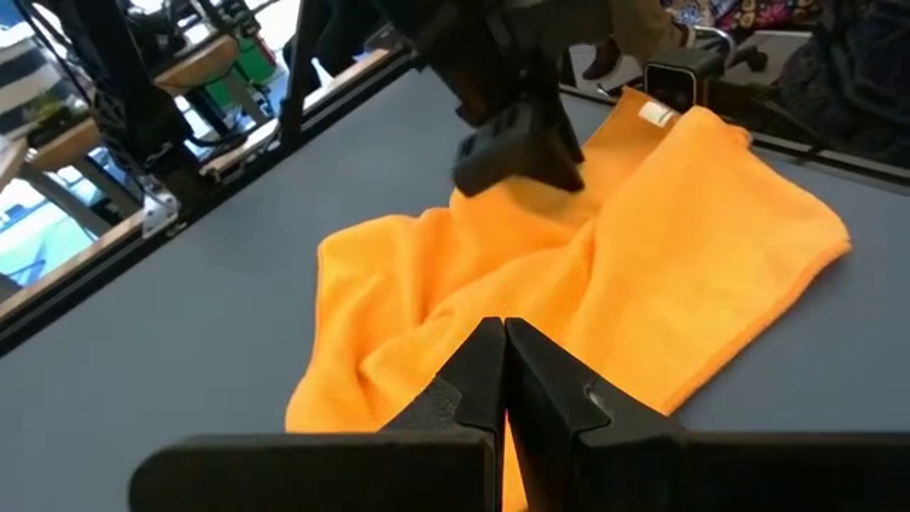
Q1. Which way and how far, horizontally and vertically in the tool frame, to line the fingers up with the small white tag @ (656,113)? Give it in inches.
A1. right: 5.0 in / up: 1.7 in

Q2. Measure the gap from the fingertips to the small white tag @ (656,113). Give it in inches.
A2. 10.9 in

